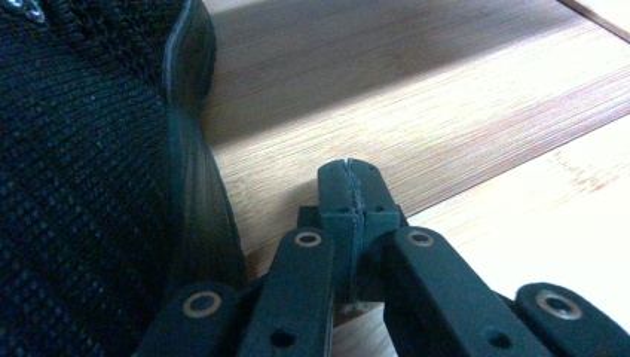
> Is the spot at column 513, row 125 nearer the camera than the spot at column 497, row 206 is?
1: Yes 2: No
2: No
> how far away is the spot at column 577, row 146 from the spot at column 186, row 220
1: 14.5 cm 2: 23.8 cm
1: 14.5 cm
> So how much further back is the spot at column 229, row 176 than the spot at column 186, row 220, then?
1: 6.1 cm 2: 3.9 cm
2: 3.9 cm
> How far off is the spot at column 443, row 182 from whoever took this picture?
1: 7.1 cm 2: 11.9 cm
2: 11.9 cm
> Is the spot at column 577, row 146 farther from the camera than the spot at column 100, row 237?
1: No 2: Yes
2: Yes
